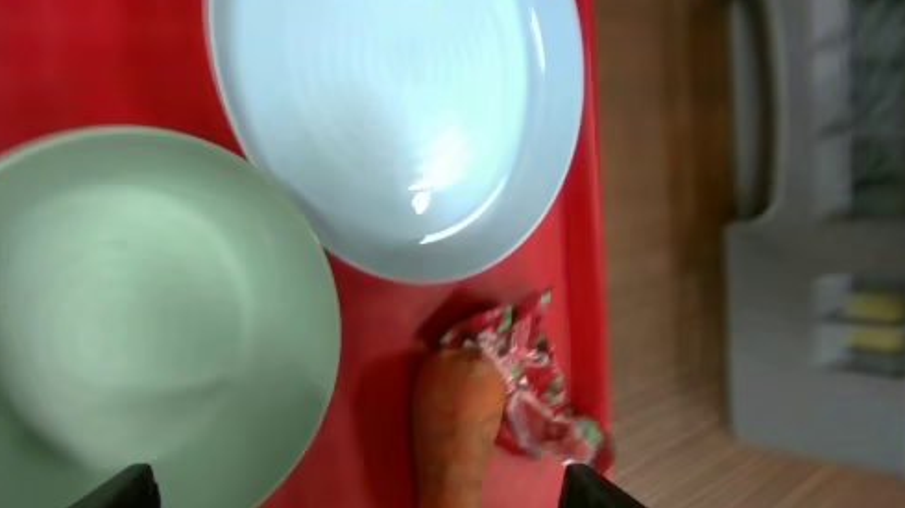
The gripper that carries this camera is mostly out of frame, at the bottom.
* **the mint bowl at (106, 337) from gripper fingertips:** 13.4 cm
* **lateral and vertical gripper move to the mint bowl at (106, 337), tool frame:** Left: 8.5 cm, down: 3.1 cm
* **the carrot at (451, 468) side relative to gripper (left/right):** Right
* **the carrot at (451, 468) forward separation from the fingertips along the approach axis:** 12.0 cm
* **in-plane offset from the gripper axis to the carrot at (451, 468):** Right: 3.7 cm, down: 10.7 cm
